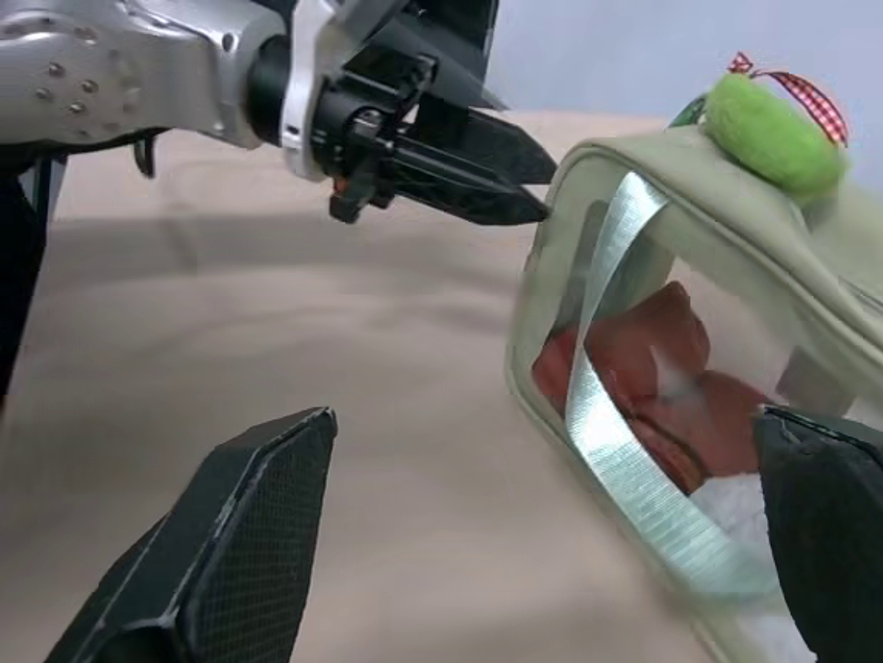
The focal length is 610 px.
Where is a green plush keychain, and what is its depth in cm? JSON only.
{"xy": [786, 147], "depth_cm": 21.6}
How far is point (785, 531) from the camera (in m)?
0.086
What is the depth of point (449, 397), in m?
0.314
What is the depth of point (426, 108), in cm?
28.1
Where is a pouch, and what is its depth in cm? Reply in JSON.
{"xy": [683, 339], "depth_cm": 25.3}
